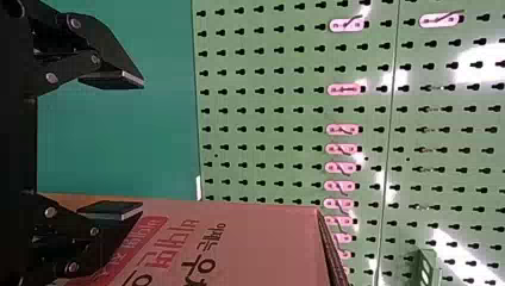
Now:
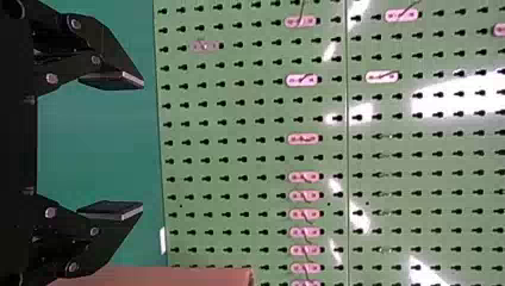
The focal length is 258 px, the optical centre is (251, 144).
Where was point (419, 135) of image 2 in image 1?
[476, 86]
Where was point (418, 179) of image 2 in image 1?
[468, 135]
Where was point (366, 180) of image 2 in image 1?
[409, 135]
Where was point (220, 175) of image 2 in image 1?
[256, 127]
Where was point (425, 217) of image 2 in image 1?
[471, 176]
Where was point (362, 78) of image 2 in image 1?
[415, 22]
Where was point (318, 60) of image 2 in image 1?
[366, 2]
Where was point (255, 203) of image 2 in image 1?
[290, 154]
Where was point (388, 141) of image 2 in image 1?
[439, 93]
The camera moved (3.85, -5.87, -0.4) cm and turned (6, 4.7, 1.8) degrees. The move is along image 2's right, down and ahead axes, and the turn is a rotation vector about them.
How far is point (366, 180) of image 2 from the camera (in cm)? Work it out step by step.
Match in image 1: (409, 135)
Lens distortion: small
With the camera's turn undone = (409, 135) rotated by (-6, -4.7, -1.8) degrees = (381, 157)
Parallax in y = 157 − 180 = -23 px
Pixels from centre = 157 − 144 = 13 px
Depth = (focal length × move down − pixels from centre × move ahead) ÷ parallax = (258 × (-5.87) − 13 × (-0.4)) ÷ (-23) = (-1514.46 − (-5.2)) ÷ (-23) = -1509.26 ÷ (-23) = 65.6 cm
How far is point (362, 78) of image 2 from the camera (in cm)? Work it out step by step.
Match in image 1: (415, 22)
Lens distortion: small
With the camera's turn undone = (415, 22) rotated by (-6, -4.7, -1.8) degrees = (378, 54)
Parallax in y = 54 − 78 = -24 px
Pixels from centre = 54 − 144 = -90 px
Depth = (focal length × move down − pixels from centre × move ahead) ÷ parallax = (258 × (-5.87) − (-90) × (-0.4)) ÷ (-24) = (-1514.46 − 36) ÷ (-24) = -1550.46 ÷ (-24) = 64.6 cm
